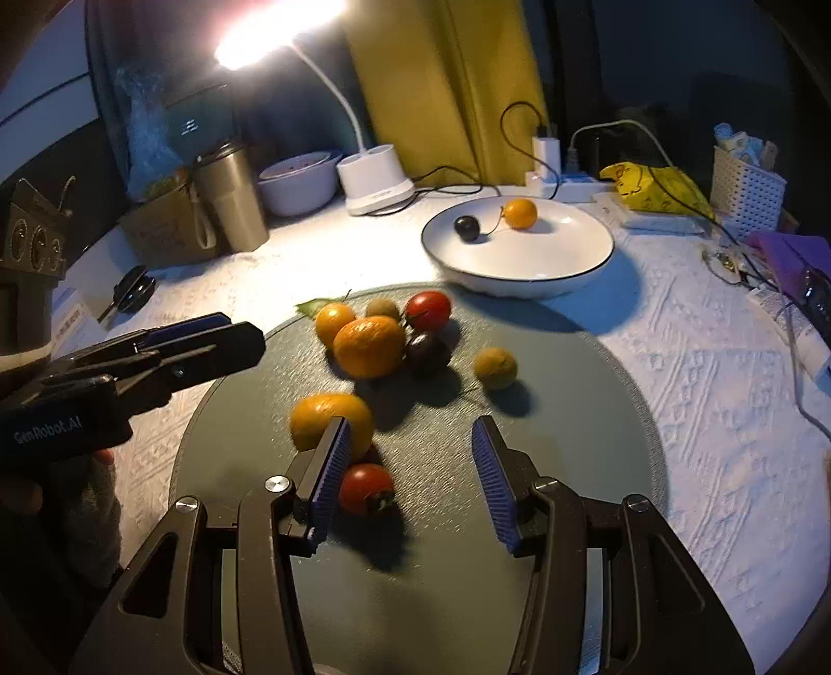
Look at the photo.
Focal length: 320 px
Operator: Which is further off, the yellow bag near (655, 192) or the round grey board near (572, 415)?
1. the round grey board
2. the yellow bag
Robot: 2
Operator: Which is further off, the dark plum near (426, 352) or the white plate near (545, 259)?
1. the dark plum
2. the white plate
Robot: 2
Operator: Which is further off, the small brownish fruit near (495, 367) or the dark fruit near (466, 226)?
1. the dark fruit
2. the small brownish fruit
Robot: 1
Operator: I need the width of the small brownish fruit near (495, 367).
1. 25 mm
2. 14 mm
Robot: 1
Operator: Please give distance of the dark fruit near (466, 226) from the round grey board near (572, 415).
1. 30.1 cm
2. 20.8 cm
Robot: 2
